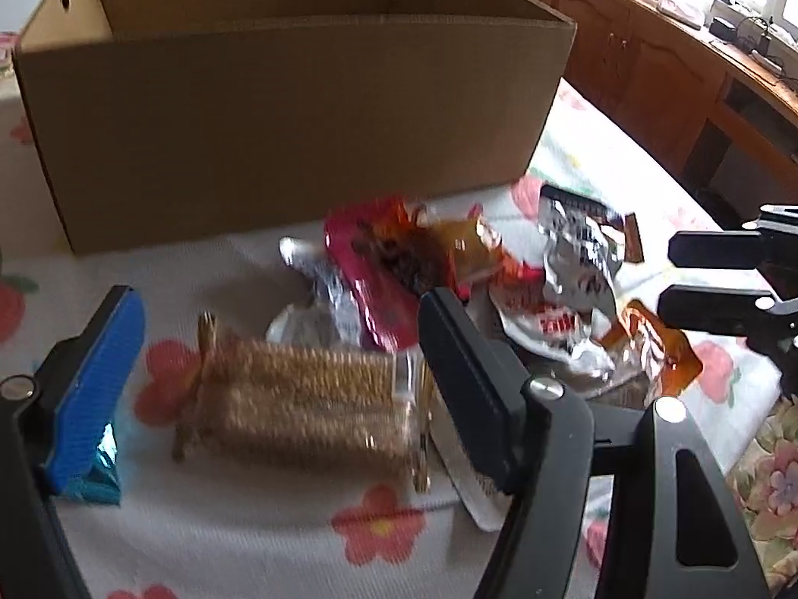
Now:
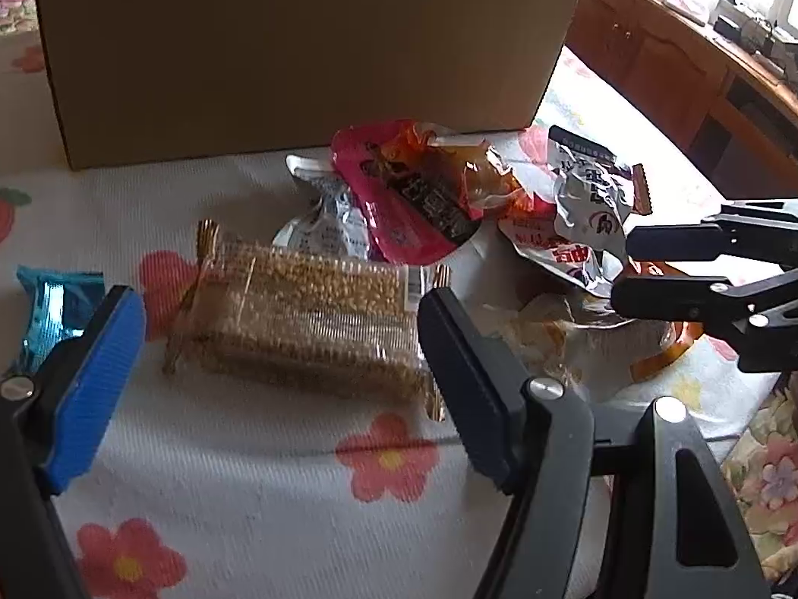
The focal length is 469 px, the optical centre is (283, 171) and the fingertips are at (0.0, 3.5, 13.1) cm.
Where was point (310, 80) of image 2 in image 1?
[300, 163]
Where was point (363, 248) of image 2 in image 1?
[355, 332]
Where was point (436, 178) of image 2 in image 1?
[425, 257]
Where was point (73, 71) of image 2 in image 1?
[68, 171]
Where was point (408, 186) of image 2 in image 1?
[398, 265]
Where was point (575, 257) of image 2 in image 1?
[562, 326]
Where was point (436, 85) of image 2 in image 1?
[428, 152]
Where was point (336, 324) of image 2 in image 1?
[328, 414]
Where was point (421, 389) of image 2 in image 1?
[407, 466]
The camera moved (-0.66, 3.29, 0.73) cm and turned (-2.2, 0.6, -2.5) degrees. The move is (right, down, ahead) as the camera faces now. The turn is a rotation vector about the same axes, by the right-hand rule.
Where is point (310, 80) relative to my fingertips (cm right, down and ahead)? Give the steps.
Same point in image 1: (300, 163)
Lens distortion: small
Without the rotation = (300, 163) rotated by (2.2, -0.6, 2.5) degrees = (296, 146)
Parallax in y = 146 − 80 = 66 px
Pixels from centre = 146 − 171 = -25 px
Depth = (focal length × move down − pixels from centre × move ahead) ÷ parallax = (469 × 3.29 − (-25) × 0.73) ÷ 66 = (1543.01 − (-18.25)) ÷ 66 = 1561.26 ÷ 66 = 23.7 cm
Right of the camera = (x − centre x) × depth ÷ focal length = (310 − 283) × 23.7 ÷ 469 = 1.4 cm
Down from the camera = (y − centre y) × depth ÷ focal length = (80 − 171) × 23.7 ÷ 469 = -4.6 cm
Offset = (right, down, depth) − fingertips = (1.4, -4.6, 23.7) − (0.0, 3.5, 13.1) = (1.4, -8.1, 10.6) cm
Would the fingertips close on that exact spot? no
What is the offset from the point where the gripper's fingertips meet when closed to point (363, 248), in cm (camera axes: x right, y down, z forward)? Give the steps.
Same point in image 1: (355, 332)
Lens distortion: too large to triangulate
Depth ≈ 19.2 cm
Right of the camera = (x − centre x) × depth ÷ focal length = (363 − 283) × 19.2 ÷ 469 = 3.3 cm
Down from the camera = (y − centre y) × depth ÷ focal length = (248 − 171) × 19.2 ÷ 469 = 3.2 cm
Offset = (right, down, depth) − fingertips = (3.3, 3.2, 19.2) − (0.0, 3.5, 13.1) = (3.3, -0.3, 6.1) cm
Would the fingertips close on that exact spot? no
